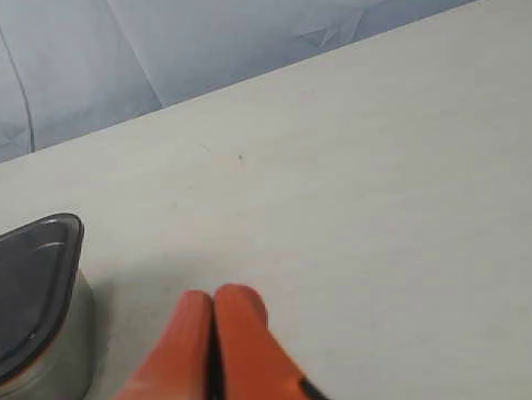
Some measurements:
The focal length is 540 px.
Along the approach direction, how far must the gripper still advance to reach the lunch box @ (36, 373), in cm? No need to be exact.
~16 cm
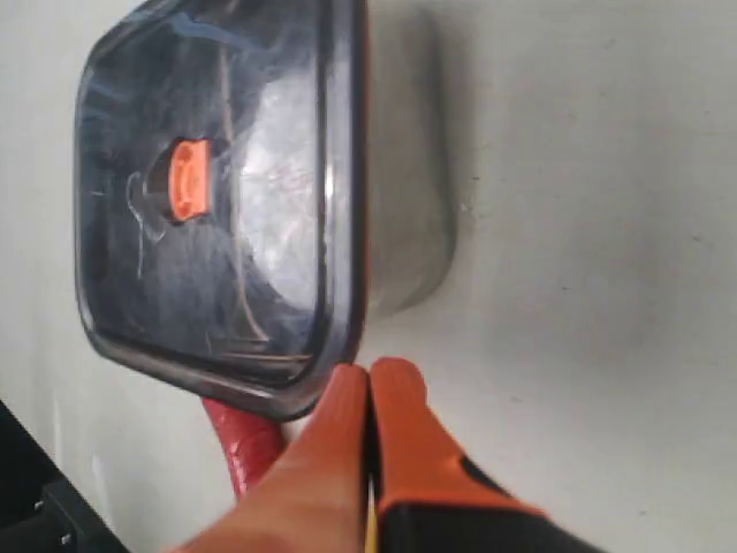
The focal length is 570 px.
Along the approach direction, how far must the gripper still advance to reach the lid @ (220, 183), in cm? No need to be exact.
~8 cm
